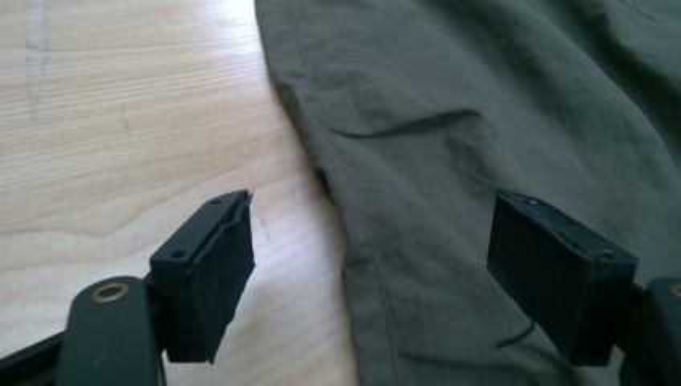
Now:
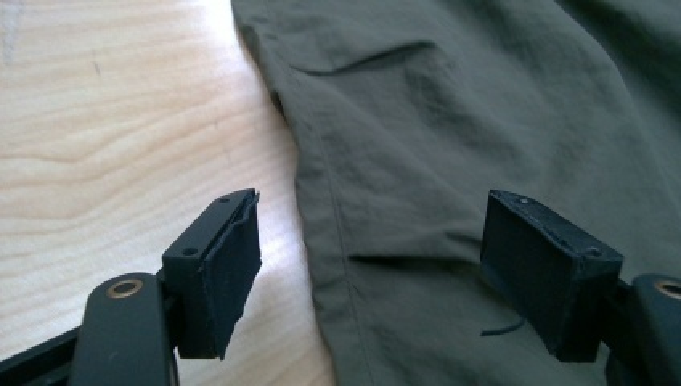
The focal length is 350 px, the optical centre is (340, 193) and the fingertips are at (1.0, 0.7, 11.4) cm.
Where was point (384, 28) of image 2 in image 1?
[424, 88]
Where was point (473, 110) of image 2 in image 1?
[517, 183]
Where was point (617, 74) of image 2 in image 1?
[660, 148]
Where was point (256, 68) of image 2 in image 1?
[292, 127]
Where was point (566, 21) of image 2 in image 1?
[609, 88]
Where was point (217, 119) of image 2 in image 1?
[253, 186]
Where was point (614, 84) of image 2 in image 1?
[660, 159]
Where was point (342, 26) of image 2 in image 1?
[383, 86]
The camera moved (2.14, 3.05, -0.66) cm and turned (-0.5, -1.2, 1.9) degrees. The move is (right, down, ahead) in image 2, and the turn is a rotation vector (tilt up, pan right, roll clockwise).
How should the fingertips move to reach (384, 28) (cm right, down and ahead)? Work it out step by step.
In image 1: (424, 88)
Lens distortion: small
With the camera's turn undone = (424, 88) rotated by (0.5, 1.2, -1.9) degrees = (428, 81)
Parallax in y = 81 - 28 = 53 px
Pixels from centre = 81 - 193 = -112 px
Depth = (focal length × move down - pixels from centre × move ahead) / parallax = (350 × 3.05 - (-112) × (-0.66)) / 53 = (1067.5 - 73.92) / 53 = 993.58 / 53 = 18.7 cm
Right of the camera = (x - centre x) × depth / focal length = (384 - 340) × 18.7 / 350 = 2.4 cm
Down from the camera = (y - centre y) × depth / focal length = (28 - 193) × 18.7 / 350 = -8.8 cm
From the fingertips = (right, down, depth) - fingertips = (2.4, -8.8, 18.7) - (1.0, 0.7, 11.4) = (1.4, -9.5, 7.3) cm
Is that point where the fingertips would close? no
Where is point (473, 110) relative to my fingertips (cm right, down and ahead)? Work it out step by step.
In image 1: (517, 183)
Lens distortion: small
With the camera's turn undone = (517, 183) rotated by (0.5, 1.2, -1.9) degrees = (526, 174)
Parallax in y = 174 - 110 = 64 px
Pixels from centre = 174 - 193 = -19 px
Depth = (focal length × move down - pixels from centre × move ahead) / parallax = (350 × 3.05 - (-19) × (-0.66)) / 64 = (1067.5 - 12.54) / 64 = 1054.96 / 64 = 16.5 cm
Right of the camera = (x - centre x) × depth / focal length = (473 - 340) × 16.5 / 350 = 6.3 cm
Down from the camera = (y - centre y) × depth / focal length = (110 - 193) × 16.5 / 350 = -3.9 cm
From the fingertips = (right, down, depth) - fingertips = (6.3, -3.9, 16.5) - (1.0, 0.7, 11.4) = (5.3, -4.6, 5.1) cm
Is that point where the fingertips would close? no
